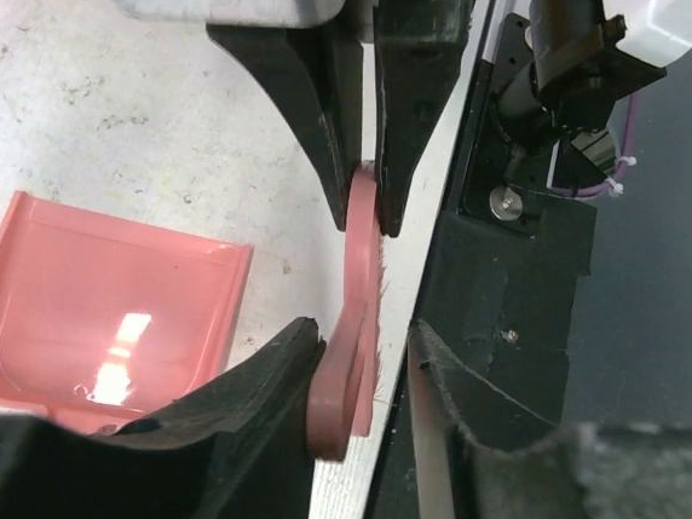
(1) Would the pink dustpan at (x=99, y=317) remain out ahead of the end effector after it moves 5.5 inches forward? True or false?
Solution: False
